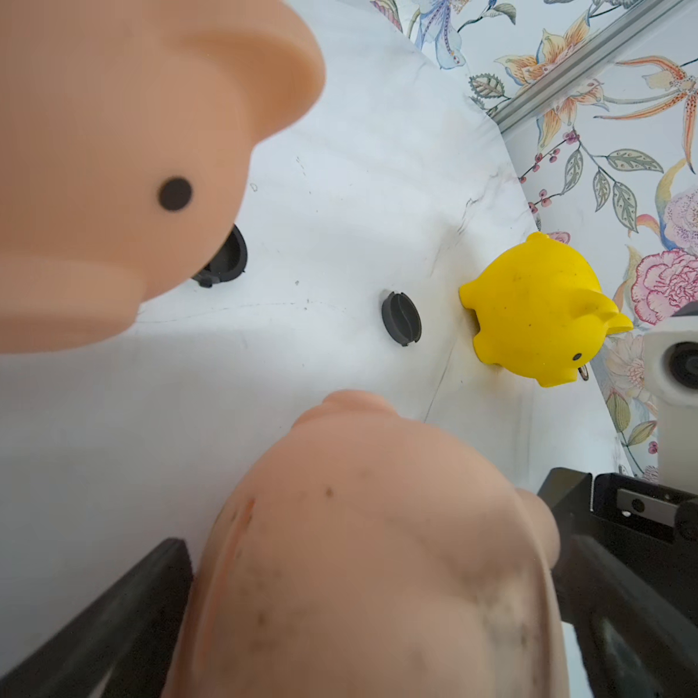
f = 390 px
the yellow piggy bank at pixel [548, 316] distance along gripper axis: 21.0 centimeters.
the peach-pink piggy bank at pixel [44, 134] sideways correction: Left by 5.1 centimeters.
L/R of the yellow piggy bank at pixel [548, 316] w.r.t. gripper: Right.
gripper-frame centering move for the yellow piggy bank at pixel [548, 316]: Right by 12.9 centimeters, down by 3.1 centimeters.
